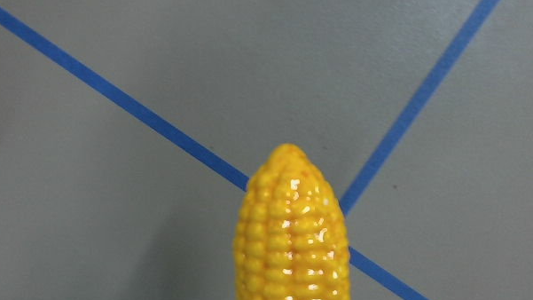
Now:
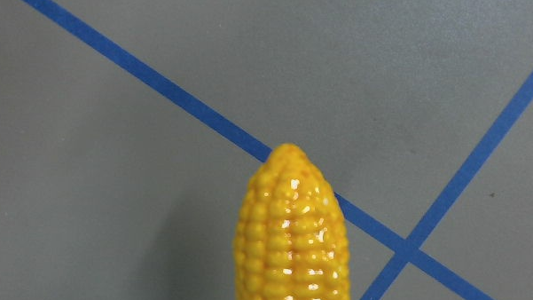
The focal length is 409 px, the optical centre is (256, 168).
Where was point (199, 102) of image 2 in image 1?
[137, 105]
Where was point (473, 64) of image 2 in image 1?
[374, 72]
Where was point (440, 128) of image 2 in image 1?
[347, 128]
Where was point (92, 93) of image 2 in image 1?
[44, 97]
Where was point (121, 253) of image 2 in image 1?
[69, 240]
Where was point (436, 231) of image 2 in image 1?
[347, 219]
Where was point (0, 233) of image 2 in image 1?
out of view
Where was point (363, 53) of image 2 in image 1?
[279, 63]
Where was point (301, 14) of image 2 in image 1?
[225, 29]
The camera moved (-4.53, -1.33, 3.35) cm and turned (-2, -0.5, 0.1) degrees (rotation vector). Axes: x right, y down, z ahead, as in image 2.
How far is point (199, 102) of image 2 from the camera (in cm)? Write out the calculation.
Match in image 1: (137, 105)
Lens distortion: small
Corrected for the turn = (137, 105) rotated by (2, 0.5, -0.1) degrees = (140, 91)
Disparity in x = 140 - 199 = -59 px
Pixels from centre = 140 - 256 = -116 px
Depth = (focal length · move right - pixels from centre · move ahead) / disparity = (409 · (-4.53) - (-116) · 3.35) / (-59) = (-1852.77 - (-388.6)) / (-59) = -1464.17 / (-59) = 24.8 cm
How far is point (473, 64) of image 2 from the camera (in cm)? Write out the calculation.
Match in image 1: (374, 72)
Lens distortion: small
Corrected for the turn = (374, 72) rotated by (2, 0.5, -0.1) degrees = (379, 56)
Disparity in x = 379 - 473 = -94 px
Pixels from centre = 379 - 256 = 123 px
Depth = (focal length · move right - pixels from centre · move ahead) / disparity = (409 · (-4.53) - 123 · 3.35) / (-94) = (-1852.77 - 412.05) / (-94) = -2264.82 / (-94) = 24.1 cm
